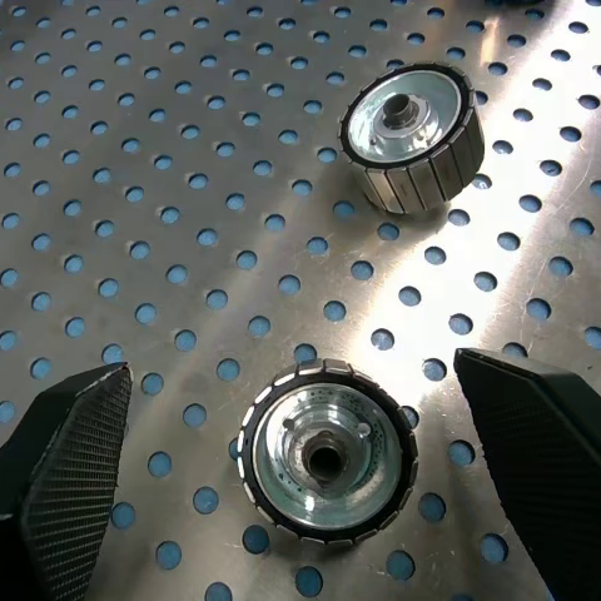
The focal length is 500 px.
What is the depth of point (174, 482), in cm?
12.5
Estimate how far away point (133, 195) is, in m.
0.17
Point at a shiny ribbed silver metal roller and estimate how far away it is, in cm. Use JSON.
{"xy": [410, 134], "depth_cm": 13.3}
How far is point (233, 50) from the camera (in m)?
0.18
